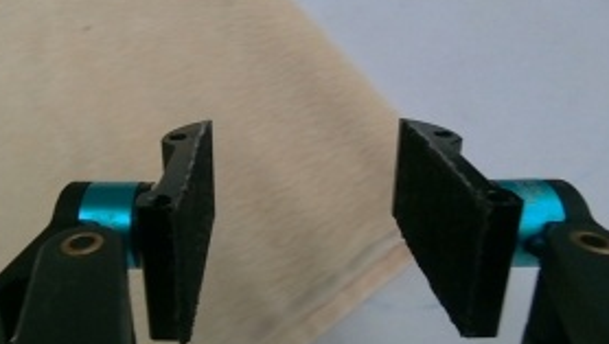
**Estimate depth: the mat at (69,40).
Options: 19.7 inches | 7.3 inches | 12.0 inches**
7.3 inches

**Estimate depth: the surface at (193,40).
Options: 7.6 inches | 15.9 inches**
7.6 inches

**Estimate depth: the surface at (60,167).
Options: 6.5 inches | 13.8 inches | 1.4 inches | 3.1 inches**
6.5 inches

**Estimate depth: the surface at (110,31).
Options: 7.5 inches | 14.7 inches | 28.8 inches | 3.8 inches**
7.5 inches

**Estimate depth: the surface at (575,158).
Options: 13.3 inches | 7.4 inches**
7.4 inches

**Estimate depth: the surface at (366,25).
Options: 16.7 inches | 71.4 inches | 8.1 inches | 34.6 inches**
8.1 inches

